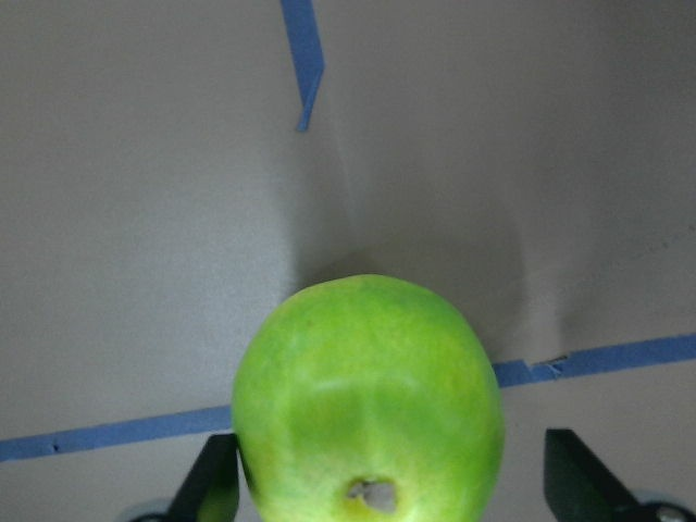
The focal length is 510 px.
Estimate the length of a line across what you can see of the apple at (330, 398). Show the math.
Physical span ≈ 7.4 cm
Edge pixels: (233, 398), (500, 398)
Apparent span = 500 - 233 = 267 px
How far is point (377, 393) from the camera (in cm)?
12.1
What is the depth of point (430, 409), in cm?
12.2
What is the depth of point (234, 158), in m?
0.174
